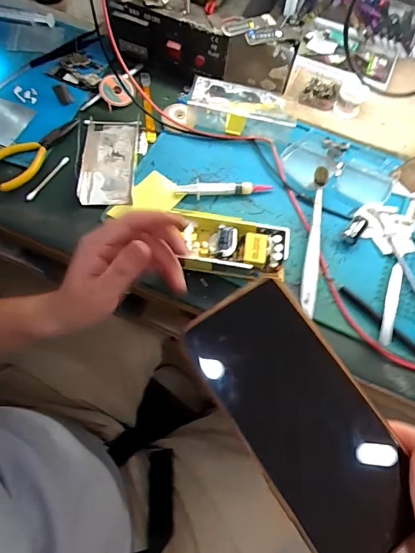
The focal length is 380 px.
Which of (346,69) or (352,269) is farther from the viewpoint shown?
(346,69)

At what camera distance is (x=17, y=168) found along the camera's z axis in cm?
45.2

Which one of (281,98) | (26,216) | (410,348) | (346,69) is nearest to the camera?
(410,348)

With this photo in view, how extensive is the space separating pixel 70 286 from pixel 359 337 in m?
0.285

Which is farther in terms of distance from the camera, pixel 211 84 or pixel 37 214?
pixel 211 84

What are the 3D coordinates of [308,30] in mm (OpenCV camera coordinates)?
(154, -376, 586)

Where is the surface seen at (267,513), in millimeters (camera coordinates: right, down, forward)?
(83, 327, 531)

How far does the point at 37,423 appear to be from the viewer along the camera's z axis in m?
0.415

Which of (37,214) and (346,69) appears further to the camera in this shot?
(346,69)

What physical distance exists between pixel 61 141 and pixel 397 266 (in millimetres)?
419

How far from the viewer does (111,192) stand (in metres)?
0.446

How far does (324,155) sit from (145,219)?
28.1cm

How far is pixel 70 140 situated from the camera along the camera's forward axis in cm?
47.2

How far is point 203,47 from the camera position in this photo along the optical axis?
1.528ft

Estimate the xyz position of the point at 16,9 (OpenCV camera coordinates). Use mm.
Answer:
(-272, -381, 546)

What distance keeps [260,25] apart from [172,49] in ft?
0.366

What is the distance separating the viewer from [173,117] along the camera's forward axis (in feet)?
1.601

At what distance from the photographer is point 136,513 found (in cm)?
47.2

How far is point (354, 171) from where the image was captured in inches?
18.80

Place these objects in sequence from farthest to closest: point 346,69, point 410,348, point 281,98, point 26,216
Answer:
point 346,69 → point 281,98 → point 26,216 → point 410,348

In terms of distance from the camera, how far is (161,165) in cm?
47.4

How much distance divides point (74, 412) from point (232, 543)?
0.275 m

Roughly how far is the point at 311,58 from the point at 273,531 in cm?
67.3
